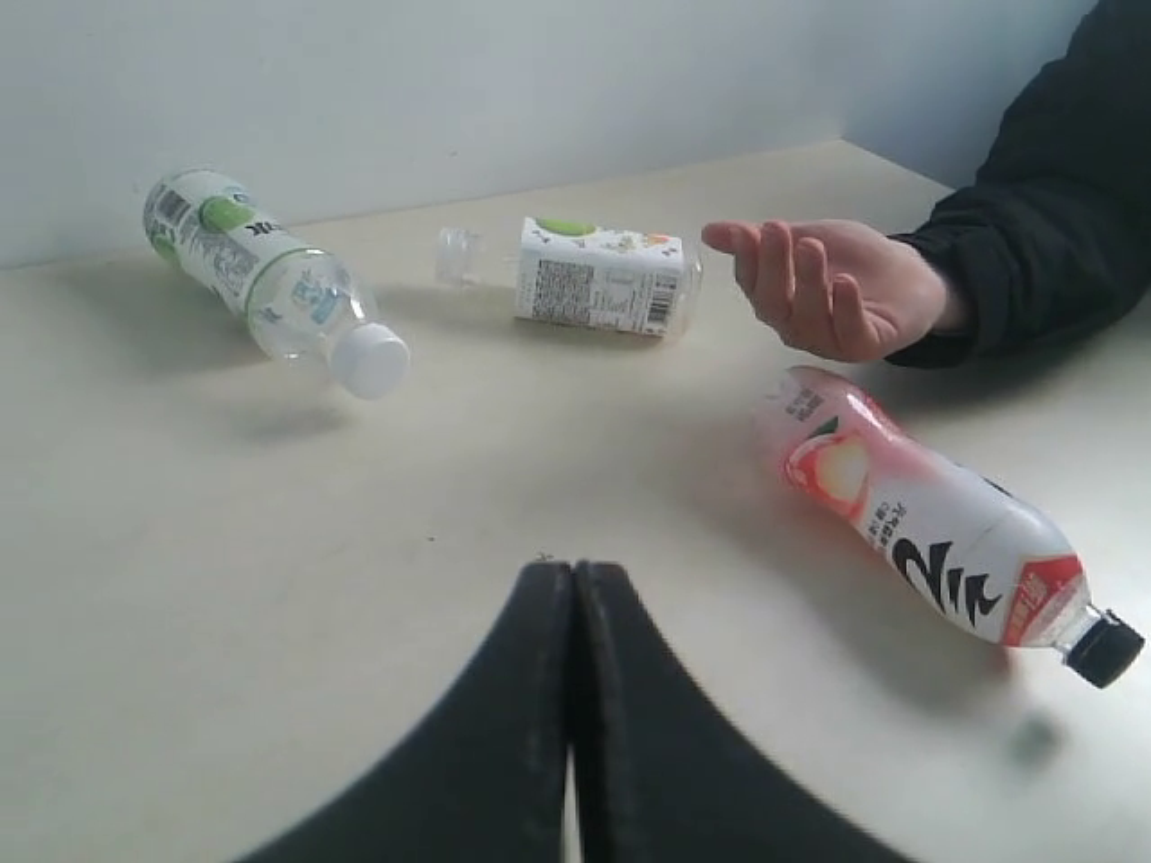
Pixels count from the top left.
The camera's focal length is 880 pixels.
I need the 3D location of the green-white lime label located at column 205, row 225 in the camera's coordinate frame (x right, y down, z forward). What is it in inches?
[-8.8, -4.0, 21.4]

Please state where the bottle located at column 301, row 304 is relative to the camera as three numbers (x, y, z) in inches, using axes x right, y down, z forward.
[-6.0, -2.0, 19.8]

